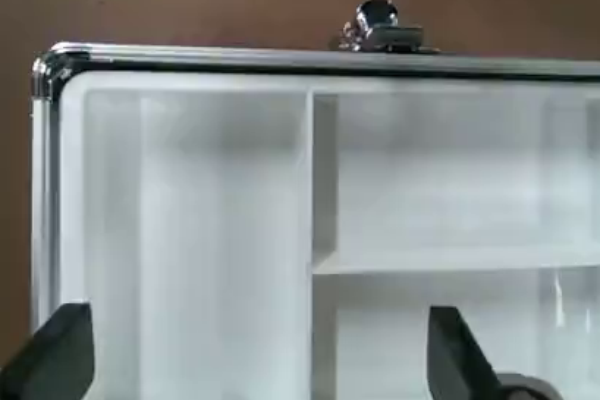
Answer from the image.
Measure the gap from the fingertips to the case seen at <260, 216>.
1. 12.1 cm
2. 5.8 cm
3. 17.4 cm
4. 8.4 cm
4.

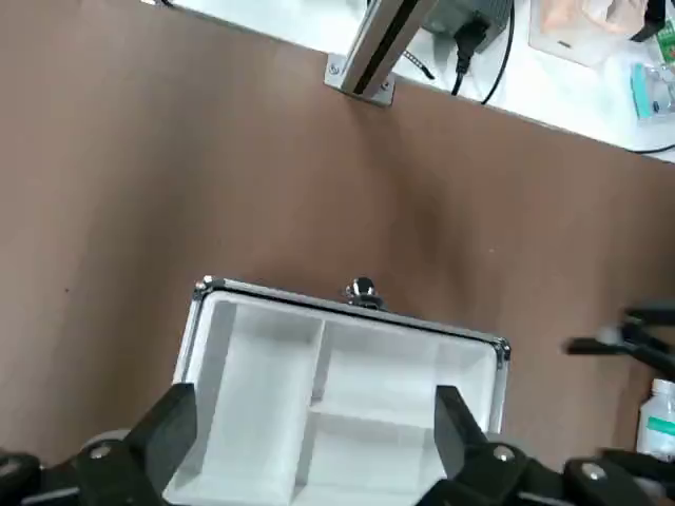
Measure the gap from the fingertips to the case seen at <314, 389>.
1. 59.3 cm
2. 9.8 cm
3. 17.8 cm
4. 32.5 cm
3.

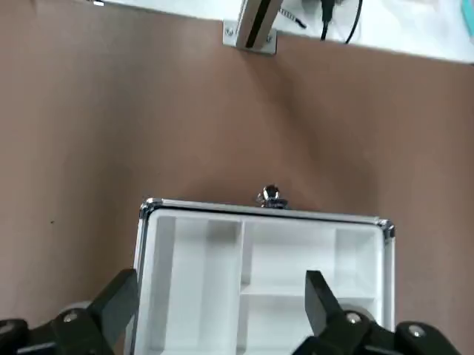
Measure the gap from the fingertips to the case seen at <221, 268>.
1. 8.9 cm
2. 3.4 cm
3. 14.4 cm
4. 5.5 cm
3.

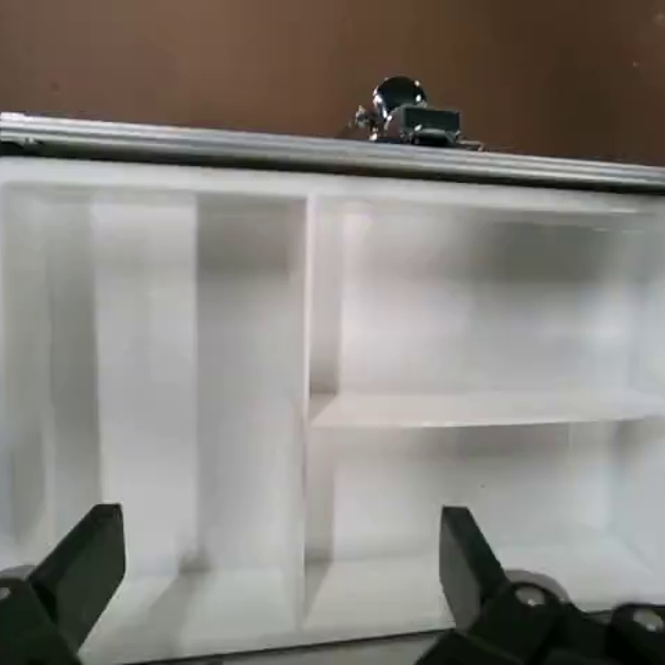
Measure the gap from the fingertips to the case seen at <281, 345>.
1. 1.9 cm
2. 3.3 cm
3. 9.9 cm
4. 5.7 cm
4.

